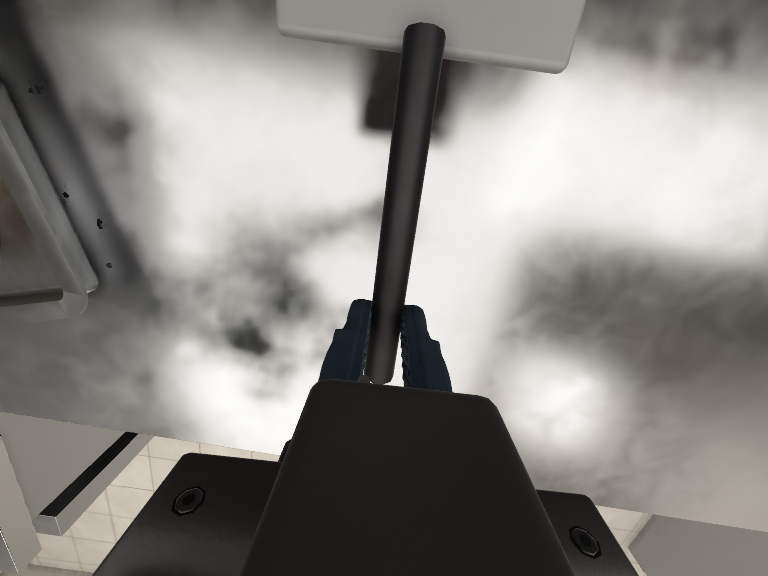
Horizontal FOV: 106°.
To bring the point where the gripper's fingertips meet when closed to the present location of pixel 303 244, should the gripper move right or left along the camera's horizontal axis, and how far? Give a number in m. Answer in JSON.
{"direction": "left", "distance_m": 0.089}

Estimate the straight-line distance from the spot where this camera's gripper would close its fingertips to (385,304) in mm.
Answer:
16

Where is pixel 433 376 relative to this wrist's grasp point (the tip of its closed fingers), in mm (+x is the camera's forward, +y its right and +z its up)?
(-64, 16, -16)

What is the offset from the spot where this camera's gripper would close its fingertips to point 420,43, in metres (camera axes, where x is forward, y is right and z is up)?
(-0.050, 0.013, 0.114)

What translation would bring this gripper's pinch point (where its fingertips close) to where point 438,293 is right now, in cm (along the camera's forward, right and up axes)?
(16.4, 6.1, 0.9)

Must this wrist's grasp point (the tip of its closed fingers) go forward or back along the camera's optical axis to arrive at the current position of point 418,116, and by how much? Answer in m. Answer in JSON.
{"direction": "back", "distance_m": 0.042}

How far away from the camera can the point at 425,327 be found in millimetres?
142

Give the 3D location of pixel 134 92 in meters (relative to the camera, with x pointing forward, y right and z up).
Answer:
(0.270, -0.231, 0.181)

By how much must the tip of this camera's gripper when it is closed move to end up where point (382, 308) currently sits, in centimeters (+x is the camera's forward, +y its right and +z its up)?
(-1.4, -0.2, 0.5)

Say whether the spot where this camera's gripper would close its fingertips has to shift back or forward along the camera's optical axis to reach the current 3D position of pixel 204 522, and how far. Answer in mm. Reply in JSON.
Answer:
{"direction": "back", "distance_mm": 122}

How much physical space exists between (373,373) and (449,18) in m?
0.172

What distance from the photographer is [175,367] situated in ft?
1.233

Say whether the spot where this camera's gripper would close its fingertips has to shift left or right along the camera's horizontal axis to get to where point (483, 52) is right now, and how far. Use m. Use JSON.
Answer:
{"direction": "right", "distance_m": 0.042}

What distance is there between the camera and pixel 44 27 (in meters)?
0.254

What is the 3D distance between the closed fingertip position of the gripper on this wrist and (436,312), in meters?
0.183

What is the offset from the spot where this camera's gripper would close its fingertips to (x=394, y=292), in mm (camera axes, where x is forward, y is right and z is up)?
(-17, 4, 13)

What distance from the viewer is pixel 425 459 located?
3.6 centimetres

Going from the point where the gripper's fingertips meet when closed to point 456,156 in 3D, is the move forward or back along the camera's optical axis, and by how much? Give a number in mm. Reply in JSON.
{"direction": "forward", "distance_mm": 114}
